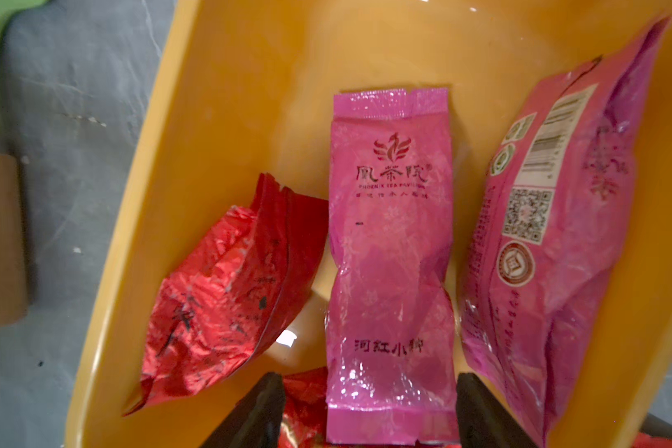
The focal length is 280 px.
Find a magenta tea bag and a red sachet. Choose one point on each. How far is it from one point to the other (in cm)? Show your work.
Magenta tea bag: pixel (390, 325), depth ~ 10.0 cm
Red sachet: pixel (234, 294), depth ~ 9.5 cm
Offset in the image plane ~ 5.5 cm
Depth offset = 10.0 - 9.5 = 0.5 cm
Straight-line distance = sqrt(offset in the image plane**2 + depth offset**2) = sqrt(5.5**2 + 0.5**2) = 5.5 cm
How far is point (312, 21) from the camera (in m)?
0.127
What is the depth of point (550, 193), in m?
0.090
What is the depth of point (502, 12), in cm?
12.0
